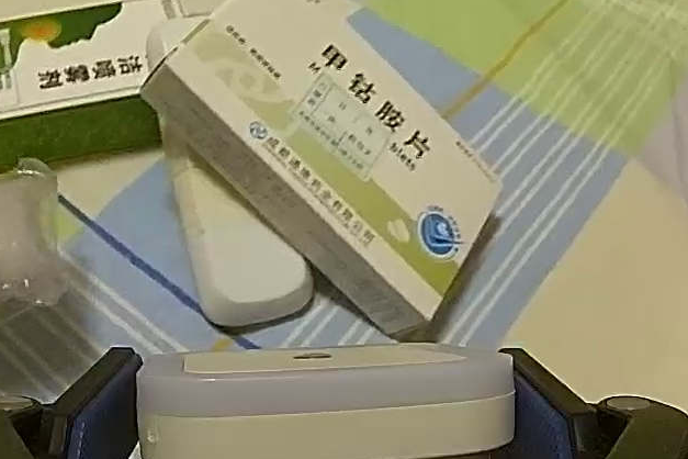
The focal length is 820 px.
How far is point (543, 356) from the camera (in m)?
0.281
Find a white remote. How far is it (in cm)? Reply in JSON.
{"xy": [250, 272], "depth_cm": 26.6}
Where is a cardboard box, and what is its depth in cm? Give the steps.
Pixel: (280, 94)
Endpoints: (206, 22), (462, 265)
Size in the image = √((462 - 206)² + (265 - 22)²) = 353 px
Real size ≈ 11.8 cm
Distance = focal length · real size / size in the image = 820 · 11.8 / 353 = 27.4 cm
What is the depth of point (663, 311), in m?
0.300
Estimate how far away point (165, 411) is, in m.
0.108
